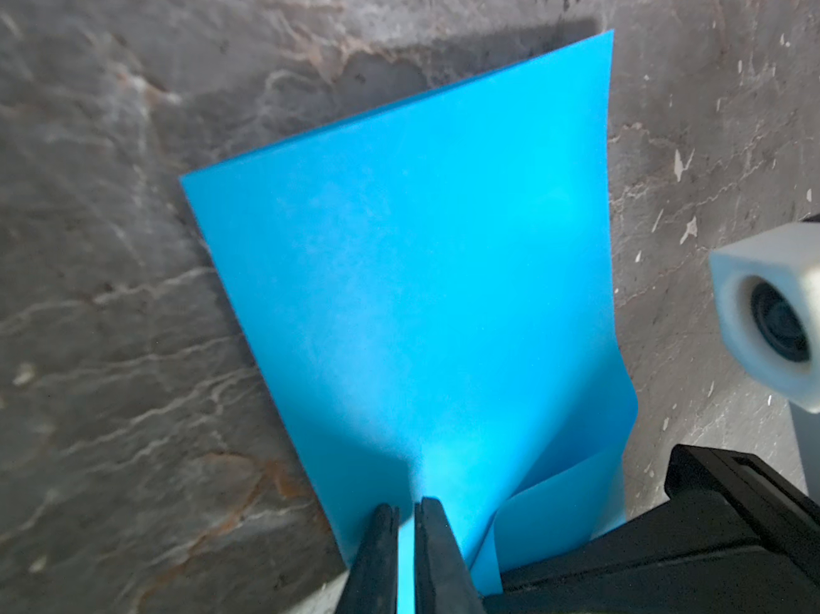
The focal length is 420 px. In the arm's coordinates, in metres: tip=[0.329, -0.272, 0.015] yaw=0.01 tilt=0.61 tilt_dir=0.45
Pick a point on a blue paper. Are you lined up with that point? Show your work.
Blue paper: pixel (411, 298)
Where the gripper would land if lowered straight down: (398, 528)
Error right in the picture: about 0.002 m
Error up in the picture: about 0.050 m
Picture right, in the arm's axes = (cos(yaw), sin(yaw)) = (cos(0.01), sin(0.01)) = (1.000, 0.010)
Picture up, in the arm's axes = (-sin(yaw), cos(yaw)) = (-0.010, 1.000)
Move = error right * picture right + error up * picture up = 0.002 * (1.000, 0.010) + 0.050 * (-0.010, 1.000) = (0.002, 0.050) m
Target = tip + move = (0.329, -0.272) + (0.002, 0.050) = (0.331, -0.222) m
Length of the move = sqrt(0.002^2 + 0.050^2) = 0.050 m
Lined up (within 0.02 m)? 0.050 >= 0.02, so no
